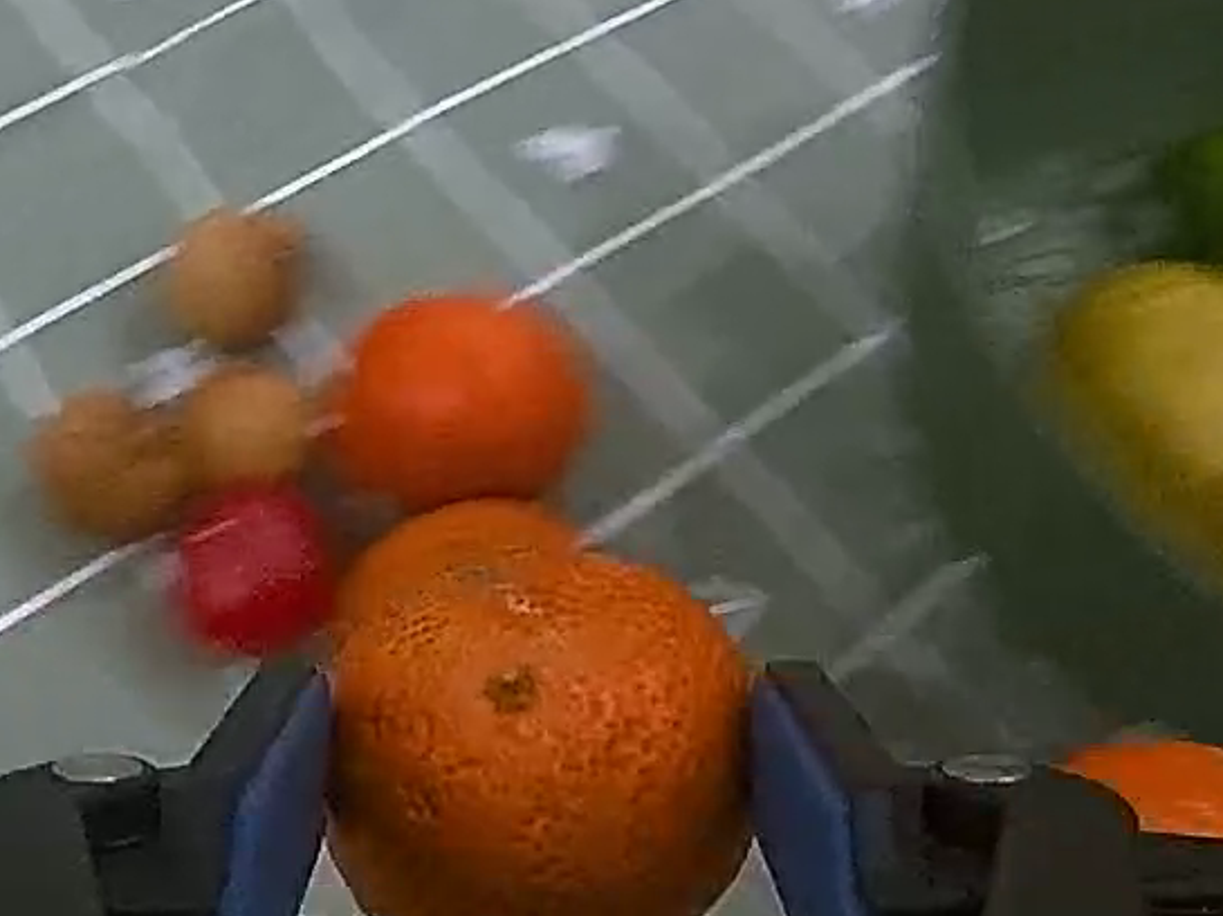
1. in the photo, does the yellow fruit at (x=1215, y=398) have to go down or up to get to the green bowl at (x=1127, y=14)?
up
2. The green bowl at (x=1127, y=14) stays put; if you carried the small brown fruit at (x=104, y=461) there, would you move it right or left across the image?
right
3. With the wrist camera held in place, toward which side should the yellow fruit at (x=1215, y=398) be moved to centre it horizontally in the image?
left
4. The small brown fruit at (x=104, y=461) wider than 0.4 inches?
yes
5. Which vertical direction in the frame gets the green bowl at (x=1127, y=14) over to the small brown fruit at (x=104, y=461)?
down
